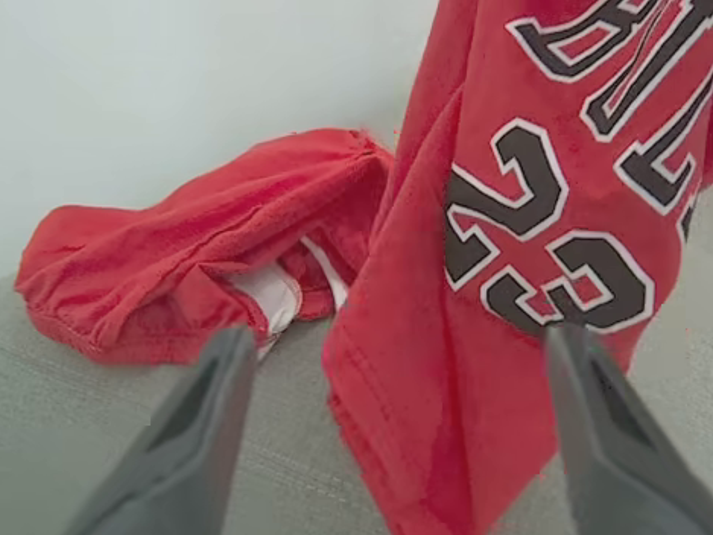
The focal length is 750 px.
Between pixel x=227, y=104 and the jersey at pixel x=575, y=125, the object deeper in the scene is pixel x=227, y=104.
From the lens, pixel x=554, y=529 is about 34.7 cm away.
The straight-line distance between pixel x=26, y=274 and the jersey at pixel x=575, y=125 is 34.3 cm.
